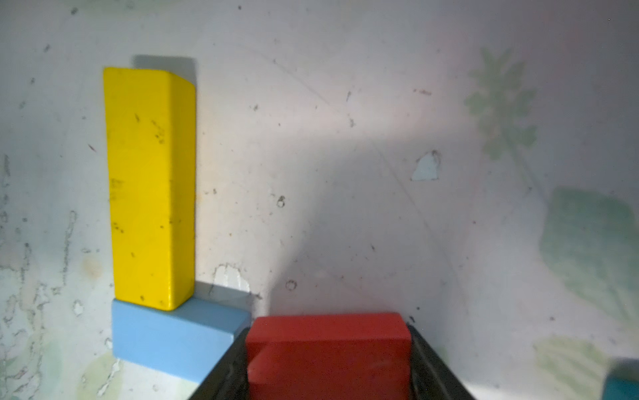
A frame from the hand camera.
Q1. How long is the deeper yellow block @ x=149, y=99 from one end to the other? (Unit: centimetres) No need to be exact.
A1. 9 cm

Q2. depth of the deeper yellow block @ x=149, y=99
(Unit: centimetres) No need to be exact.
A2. 8 cm

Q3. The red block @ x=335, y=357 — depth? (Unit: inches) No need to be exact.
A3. 3 in

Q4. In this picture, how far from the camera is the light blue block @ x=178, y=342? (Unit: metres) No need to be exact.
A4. 0.10 m

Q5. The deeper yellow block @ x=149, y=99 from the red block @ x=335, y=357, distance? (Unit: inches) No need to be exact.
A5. 4 in

